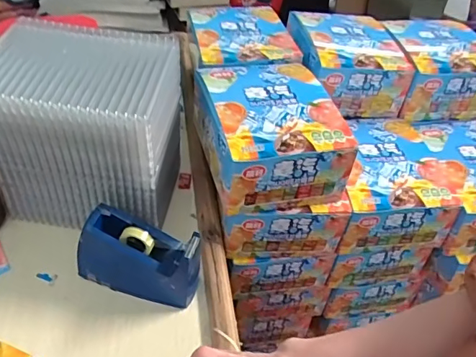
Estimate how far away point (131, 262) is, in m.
0.495
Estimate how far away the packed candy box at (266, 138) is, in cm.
59.6
